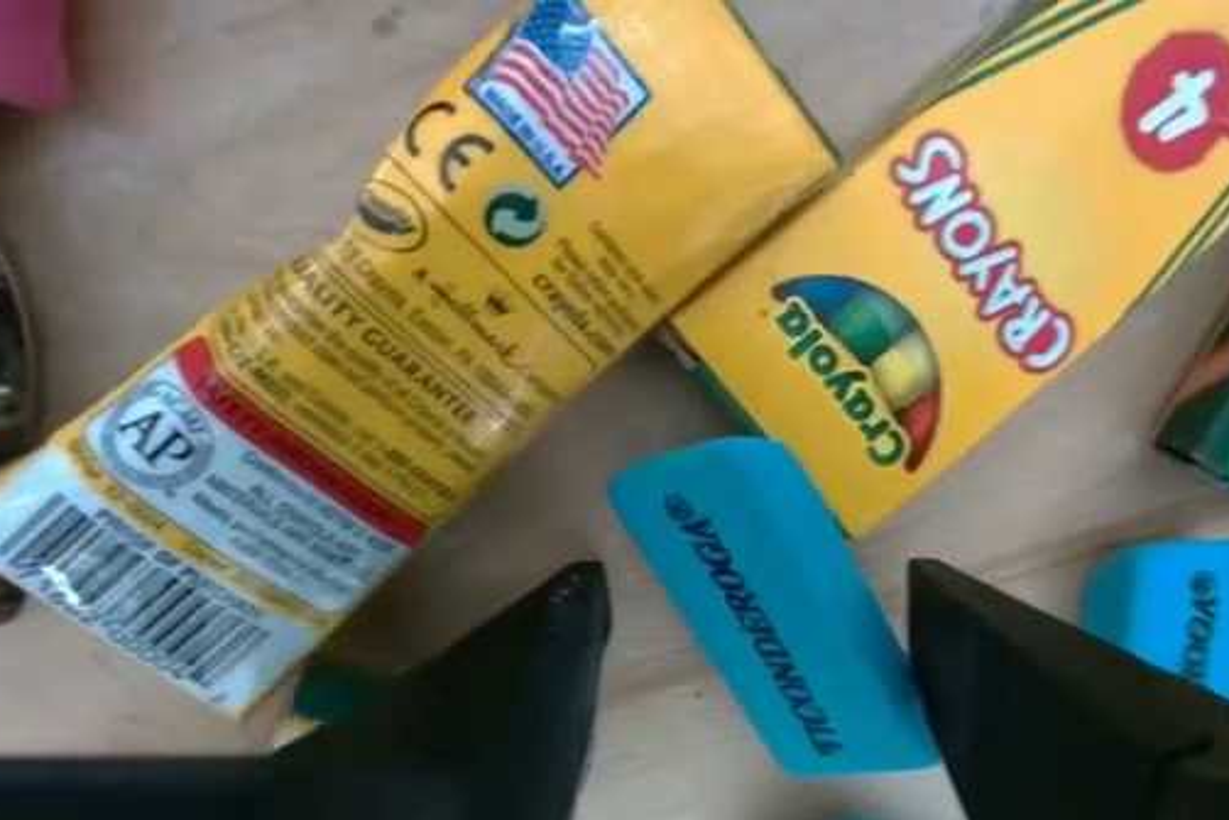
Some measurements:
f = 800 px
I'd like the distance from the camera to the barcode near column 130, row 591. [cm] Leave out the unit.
8.6
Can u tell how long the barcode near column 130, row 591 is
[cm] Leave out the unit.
2.7
